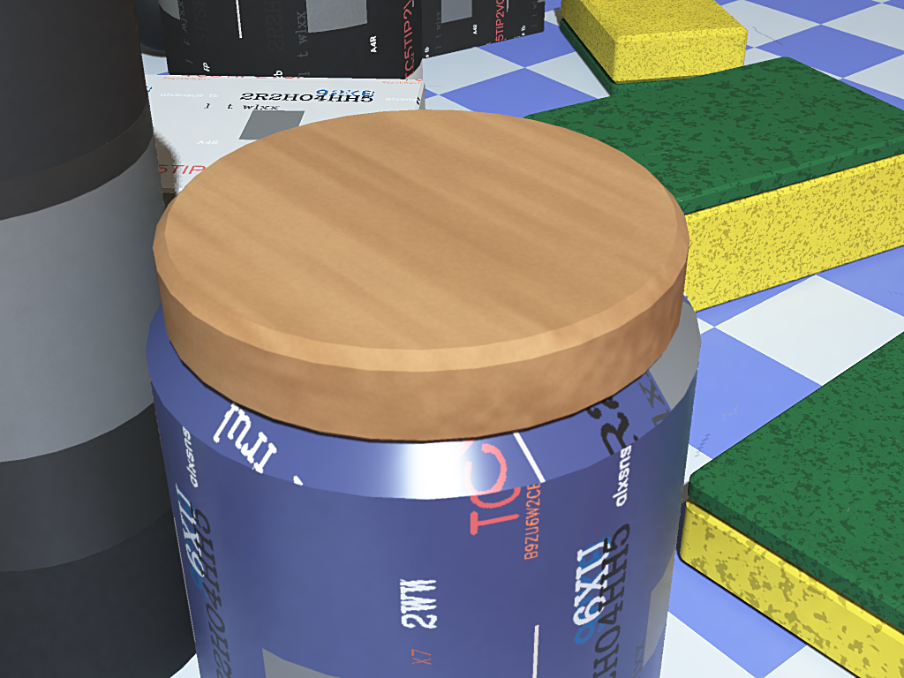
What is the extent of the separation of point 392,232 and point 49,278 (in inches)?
2.20

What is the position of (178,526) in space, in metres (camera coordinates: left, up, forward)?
(0.044, -0.030, 0.202)

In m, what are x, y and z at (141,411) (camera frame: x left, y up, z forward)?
(0.055, -0.013, 0.222)

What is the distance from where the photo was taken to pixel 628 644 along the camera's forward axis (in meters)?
0.201

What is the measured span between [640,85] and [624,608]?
1.127 ft

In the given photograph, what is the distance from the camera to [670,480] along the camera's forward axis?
0.192 m

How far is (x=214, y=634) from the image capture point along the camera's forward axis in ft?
0.665

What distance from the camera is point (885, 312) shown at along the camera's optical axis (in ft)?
1.210

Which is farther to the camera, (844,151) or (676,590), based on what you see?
(844,151)

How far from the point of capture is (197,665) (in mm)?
257

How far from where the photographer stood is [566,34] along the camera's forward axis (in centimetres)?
56.2

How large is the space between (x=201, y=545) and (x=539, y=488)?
0.185 ft

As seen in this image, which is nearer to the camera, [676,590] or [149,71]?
[676,590]

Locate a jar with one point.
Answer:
[425, 401]

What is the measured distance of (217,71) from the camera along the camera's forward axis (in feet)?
1.304

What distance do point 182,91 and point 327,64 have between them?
80 mm

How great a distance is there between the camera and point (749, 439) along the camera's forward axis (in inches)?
10.98
